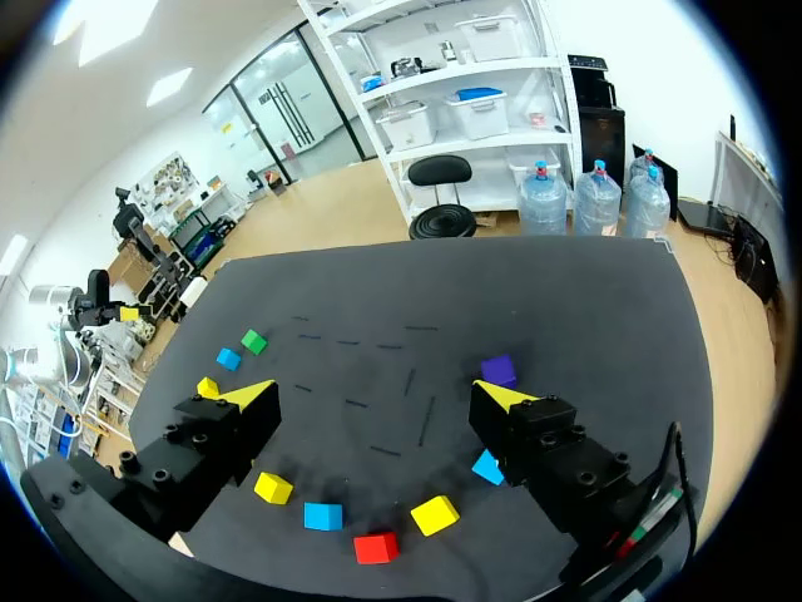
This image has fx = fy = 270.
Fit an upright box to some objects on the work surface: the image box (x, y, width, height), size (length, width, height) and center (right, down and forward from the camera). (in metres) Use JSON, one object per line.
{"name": "yellow cube", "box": [254, 473, 39, 32], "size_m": [0.038, 0.034, 0.029], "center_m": [-0.142, 0.226, 0.230]}

